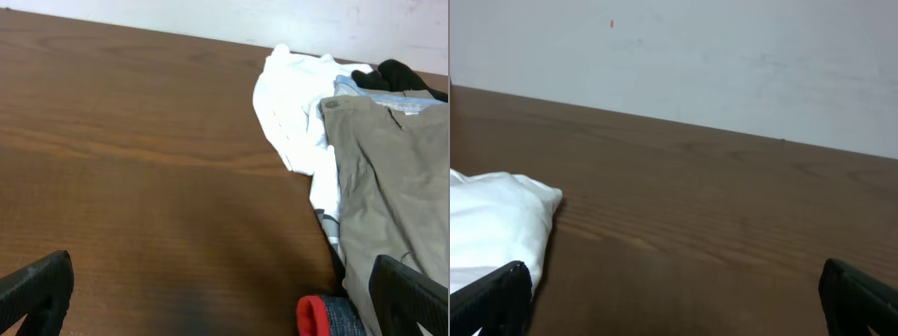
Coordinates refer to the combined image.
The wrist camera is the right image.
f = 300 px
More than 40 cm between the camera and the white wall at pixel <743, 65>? yes
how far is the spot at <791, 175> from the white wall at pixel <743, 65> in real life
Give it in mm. I'd say 217 mm.
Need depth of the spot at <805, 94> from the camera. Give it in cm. About 56.6 cm.
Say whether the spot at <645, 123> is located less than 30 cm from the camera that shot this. no
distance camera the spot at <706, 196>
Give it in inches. 16.5 in, roughly.
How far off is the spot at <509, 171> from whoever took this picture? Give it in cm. The spot at <509, 171> sits about 40.7 cm away.
